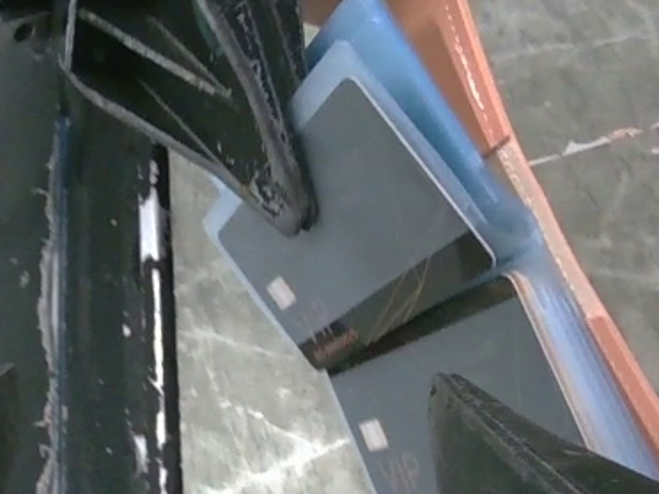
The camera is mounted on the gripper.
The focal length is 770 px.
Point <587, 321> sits 7 inches from the camera.
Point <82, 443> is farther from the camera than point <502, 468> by 9 inches.
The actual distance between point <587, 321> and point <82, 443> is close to 10 inches.
